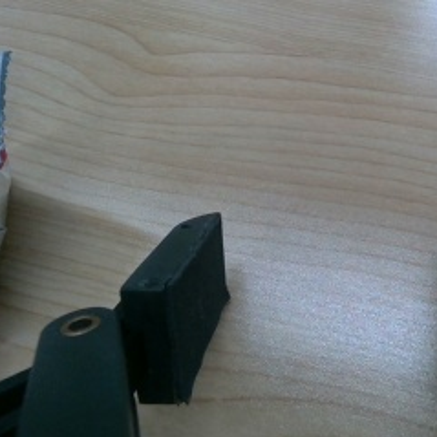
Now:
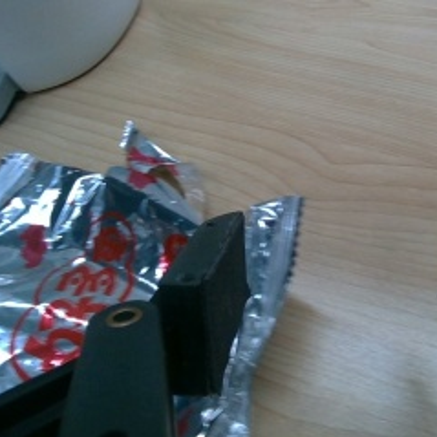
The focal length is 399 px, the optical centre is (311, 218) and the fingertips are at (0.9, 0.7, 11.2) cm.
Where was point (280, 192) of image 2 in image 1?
[82, 89]
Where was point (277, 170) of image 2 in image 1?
[81, 65]
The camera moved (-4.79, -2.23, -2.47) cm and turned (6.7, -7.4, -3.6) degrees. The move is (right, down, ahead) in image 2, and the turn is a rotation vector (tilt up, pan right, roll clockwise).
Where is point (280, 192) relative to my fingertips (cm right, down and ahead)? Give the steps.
Match in image 1: (82, 89)
Lens distortion: small
Without the rotation = (82, 89) rotated by (-6.7, 7.4, 3.6) degrees = (158, 134)
Shift in x = 158 - 280 = -122 px
Pixels from centre = 158 - 311 = -153 px
Depth = (focal length × move right - pixels from centre × move ahead) / shift = (399 × (-4.79) - (-153) × (-2.47)) / (-122) = (-1911.21 - 377.91) / (-122) = -2289.12 / (-122) = 18.8 cm
Right of the camera = (x - centre x) × depth / focal length = (280 - 311) × 18.8 / 399 = -1.5 cm
Down from the camera = (y - centre y) × depth / focal length = (192 - 218) × 18.8 / 399 = -1.2 cm
Offset = (right, down, depth) - fingertips = (-1.5, -1.2, 18.8) - (0.9, 0.7, 11.2) = (-2.4, -1.9, 7.6) cm
Between the fingers? no
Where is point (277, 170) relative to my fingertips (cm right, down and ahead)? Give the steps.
Match in image 1: (81, 65)
Lens distortion: small
Without the rotation = (81, 65) rotated by (-6.7, 7.4, 3.6) degrees = (160, 113)
Shift in x = 160 - 277 = -117 px
Pixels from centre = 160 - 311 = -151 px
Depth = (focal length × move right - pixels from centre × move ahead) / shift = (399 × (-4.79) - (-151) × (-2.47)) / (-117) = (-1911.21 - 372.97) / (-117) = -2284.18 / (-117) = 19.5 cm
Right of the camera = (x - centre x) × depth / focal length = (277 - 311) × 19.5 / 399 = -1.7 cm
Down from the camera = (y - centre y) × depth / focal length = (170 - 218) × 19.5 / 399 = -2.3 cm
Offset = (right, down, depth) - fingertips = (-1.7, -2.3, 19.5) - (0.9, 0.7, 11.2) = (-2.6, -3.0, 8.3) cm
Between the fingers? no
